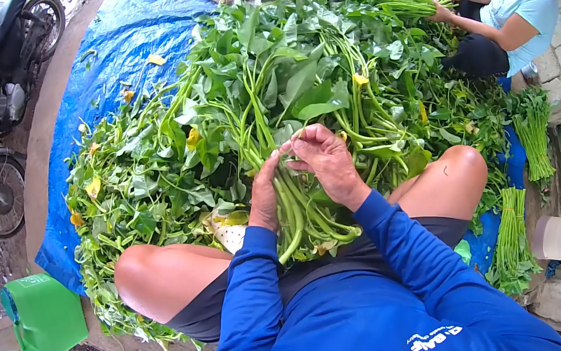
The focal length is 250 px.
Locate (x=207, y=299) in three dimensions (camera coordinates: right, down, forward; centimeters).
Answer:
(-13.0, 20.8, 37.5)

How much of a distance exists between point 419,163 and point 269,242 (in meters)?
0.345

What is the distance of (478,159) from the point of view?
0.385m

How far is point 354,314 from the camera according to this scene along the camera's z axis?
28.3 centimetres

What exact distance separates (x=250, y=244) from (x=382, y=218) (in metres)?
0.231

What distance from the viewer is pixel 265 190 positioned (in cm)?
45.3

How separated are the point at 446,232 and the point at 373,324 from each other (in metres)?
0.269

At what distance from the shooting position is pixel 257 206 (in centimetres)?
46.1

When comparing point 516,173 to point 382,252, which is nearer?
point 382,252

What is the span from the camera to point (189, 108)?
24.48 inches

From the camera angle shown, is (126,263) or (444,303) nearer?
(444,303)

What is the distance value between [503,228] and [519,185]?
0.879 ft

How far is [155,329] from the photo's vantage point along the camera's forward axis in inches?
26.02

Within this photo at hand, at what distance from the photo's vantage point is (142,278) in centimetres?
34.1

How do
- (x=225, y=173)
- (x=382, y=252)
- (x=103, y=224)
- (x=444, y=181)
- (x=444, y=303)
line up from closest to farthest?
(x=444, y=303), (x=382, y=252), (x=444, y=181), (x=103, y=224), (x=225, y=173)

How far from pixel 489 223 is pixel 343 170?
2.893 ft

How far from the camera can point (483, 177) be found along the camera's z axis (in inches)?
15.29

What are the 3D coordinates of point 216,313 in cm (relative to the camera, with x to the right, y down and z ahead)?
(-11.5, 23.2, 37.1)

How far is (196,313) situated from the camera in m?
0.360

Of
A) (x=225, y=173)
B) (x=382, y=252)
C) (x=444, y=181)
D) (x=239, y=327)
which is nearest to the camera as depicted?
(x=239, y=327)

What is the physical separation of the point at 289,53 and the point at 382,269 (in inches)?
17.06

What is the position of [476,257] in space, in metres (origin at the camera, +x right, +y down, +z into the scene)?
(0.802, 0.338, 0.753)

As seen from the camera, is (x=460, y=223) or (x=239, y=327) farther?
(x=460, y=223)
